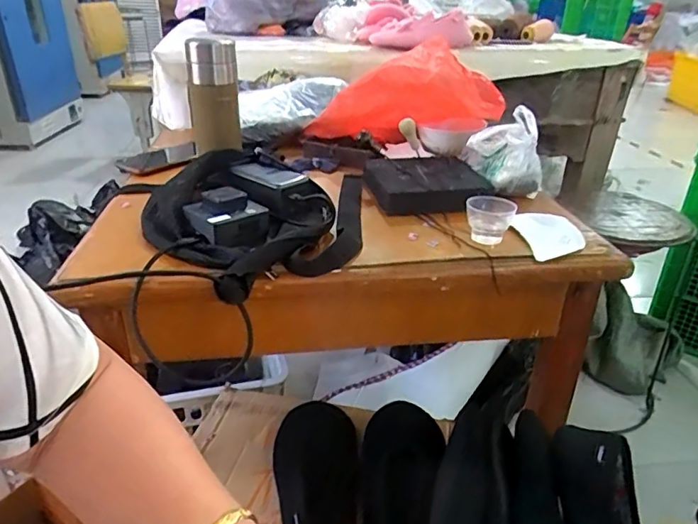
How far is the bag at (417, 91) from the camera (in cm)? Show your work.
Opposite edges: (304, 135), (500, 91)
True span ≈ 33.2 cm
Apparent span = √((500 - 304)² + (135 - 91)²) = 201 px
Focal length ≈ 520 px
Distance from the camera = focal length · true span / apparent span = 520 · 33.2 / 201 = 85.9 cm
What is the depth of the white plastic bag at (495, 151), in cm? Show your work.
Opposite edges: (518, 105), (518, 196)
True span ≈ 12.8 cm
Apparent span = 196 - 105 = 91 px
Distance from the camera = focal length · true span / apparent span = 520 · 12.8 / 91 = 73.1 cm
